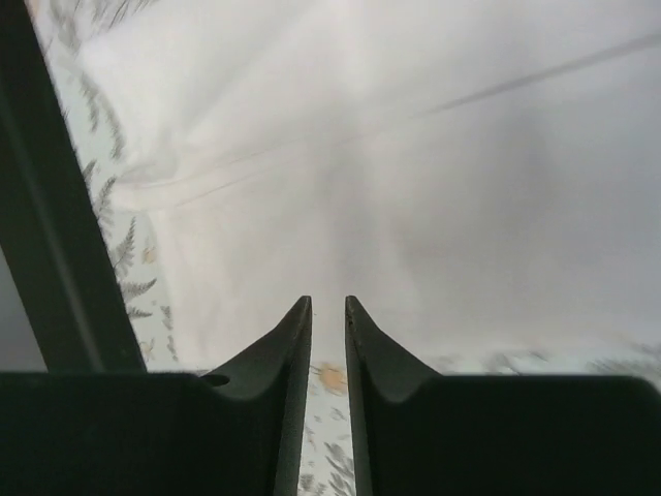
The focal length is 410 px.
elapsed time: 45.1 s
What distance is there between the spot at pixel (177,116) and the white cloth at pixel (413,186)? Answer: Approximately 0.144 m.
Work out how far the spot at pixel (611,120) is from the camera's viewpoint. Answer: Approximately 0.157 m.
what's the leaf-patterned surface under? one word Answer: Cloth
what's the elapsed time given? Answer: 45.1 s
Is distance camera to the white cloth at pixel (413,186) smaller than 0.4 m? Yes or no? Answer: Yes.
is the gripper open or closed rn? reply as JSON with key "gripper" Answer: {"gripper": "open"}
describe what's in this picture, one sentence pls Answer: Two dark gripper fingers point at a white, folded cloth lying on a pale surface with a fern and leaf print, with a dark strip along the left edge.
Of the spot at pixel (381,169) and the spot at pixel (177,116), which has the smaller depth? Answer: The spot at pixel (381,169).
